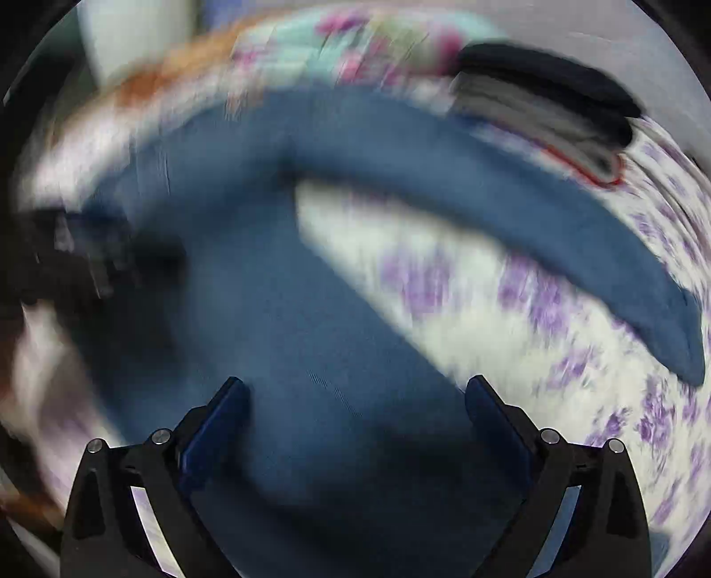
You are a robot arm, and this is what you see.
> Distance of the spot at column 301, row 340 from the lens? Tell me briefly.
The distance from the camera to the spot at column 301, row 340 is 12.0cm.
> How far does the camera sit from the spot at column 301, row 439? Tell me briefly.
The spot at column 301, row 439 sits 10.3cm from the camera.
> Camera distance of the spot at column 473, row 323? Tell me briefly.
In this image, the depth of the spot at column 473, row 323 is roughly 11.6cm.
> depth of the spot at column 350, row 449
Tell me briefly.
The spot at column 350, row 449 is at a depth of 10.3cm.
